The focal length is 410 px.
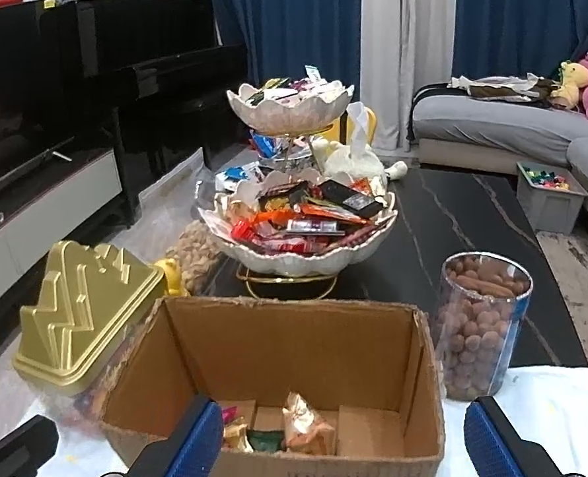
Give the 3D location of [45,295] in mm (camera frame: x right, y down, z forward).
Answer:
(-268, 51, 374)

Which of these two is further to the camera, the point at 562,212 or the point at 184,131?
the point at 184,131

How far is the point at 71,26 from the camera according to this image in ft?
4.70

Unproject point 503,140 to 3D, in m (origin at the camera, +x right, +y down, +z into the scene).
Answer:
(0.930, -0.474, 1.640)

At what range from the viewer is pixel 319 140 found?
95.0 cm

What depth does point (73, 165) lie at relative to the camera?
1.53 metres

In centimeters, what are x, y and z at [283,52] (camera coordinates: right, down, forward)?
(-9.4, -122.0, 247.3)

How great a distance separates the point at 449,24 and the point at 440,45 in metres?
0.16

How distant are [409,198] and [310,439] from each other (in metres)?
0.67

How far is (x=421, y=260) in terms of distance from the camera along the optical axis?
658mm

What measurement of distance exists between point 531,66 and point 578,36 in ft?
1.34

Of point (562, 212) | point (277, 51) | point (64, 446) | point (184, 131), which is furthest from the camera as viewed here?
point (277, 51)

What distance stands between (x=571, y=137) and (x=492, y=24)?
1.06m

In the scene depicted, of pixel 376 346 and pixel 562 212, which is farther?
pixel 562 212

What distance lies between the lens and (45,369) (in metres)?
0.35

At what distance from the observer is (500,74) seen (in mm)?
2200

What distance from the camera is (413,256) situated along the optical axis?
673 millimetres

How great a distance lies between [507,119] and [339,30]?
122.9 centimetres

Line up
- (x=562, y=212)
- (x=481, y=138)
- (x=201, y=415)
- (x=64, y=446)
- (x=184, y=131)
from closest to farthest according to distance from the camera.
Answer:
1. (x=201, y=415)
2. (x=64, y=446)
3. (x=562, y=212)
4. (x=481, y=138)
5. (x=184, y=131)

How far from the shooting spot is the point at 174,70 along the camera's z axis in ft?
5.89

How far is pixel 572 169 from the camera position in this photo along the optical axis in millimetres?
1520

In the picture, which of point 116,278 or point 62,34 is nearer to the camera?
point 116,278

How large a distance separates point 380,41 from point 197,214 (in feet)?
6.95
